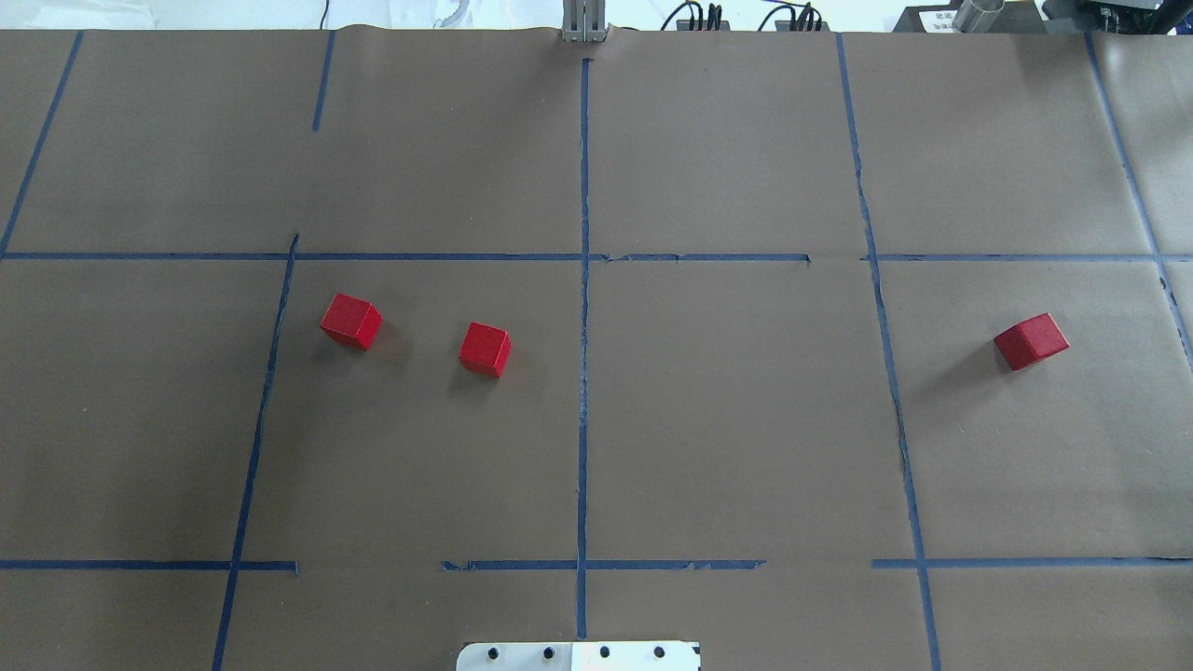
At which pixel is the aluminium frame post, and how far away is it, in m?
(583, 20), 0.992 m
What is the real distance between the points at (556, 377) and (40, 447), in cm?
63.2
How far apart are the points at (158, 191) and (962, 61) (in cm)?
122.4
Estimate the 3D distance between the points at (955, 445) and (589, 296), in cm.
49.8
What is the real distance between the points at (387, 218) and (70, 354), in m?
0.435
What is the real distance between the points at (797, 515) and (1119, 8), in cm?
113.7
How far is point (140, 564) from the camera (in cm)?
75.0
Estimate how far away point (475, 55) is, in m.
1.022
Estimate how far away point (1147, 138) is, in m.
0.977
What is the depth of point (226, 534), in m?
0.763
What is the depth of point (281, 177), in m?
0.934
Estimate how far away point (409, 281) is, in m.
0.885
